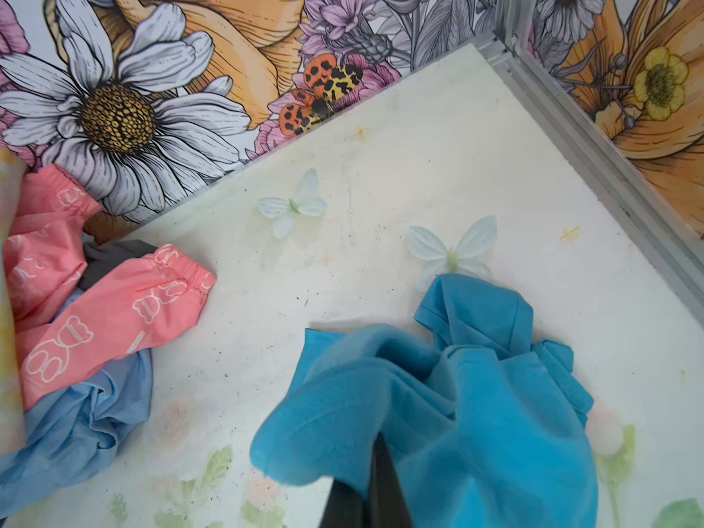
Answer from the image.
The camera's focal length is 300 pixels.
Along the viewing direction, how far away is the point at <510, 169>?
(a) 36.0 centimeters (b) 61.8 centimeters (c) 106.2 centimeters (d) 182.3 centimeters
a
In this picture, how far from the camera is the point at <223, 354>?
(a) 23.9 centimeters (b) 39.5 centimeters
b
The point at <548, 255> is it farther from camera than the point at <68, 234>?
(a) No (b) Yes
a
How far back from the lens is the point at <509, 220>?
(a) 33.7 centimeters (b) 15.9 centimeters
a
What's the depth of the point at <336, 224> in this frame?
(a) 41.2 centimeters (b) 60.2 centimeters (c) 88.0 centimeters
a
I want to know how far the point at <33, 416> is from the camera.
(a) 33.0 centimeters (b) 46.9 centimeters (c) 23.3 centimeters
a
